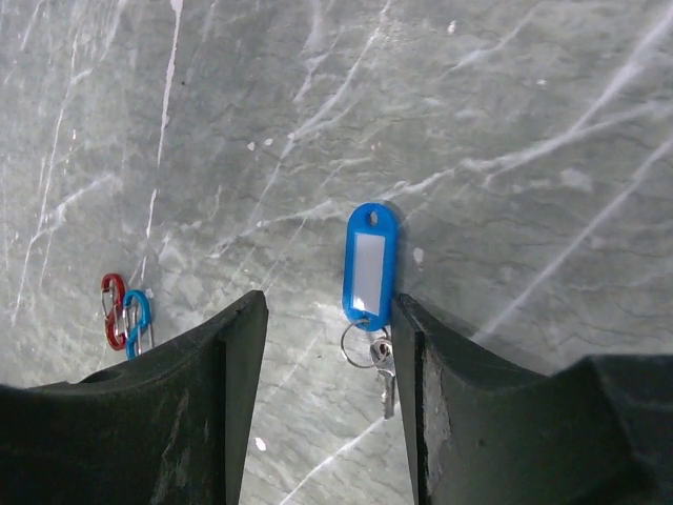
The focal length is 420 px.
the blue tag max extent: 5 centimeters
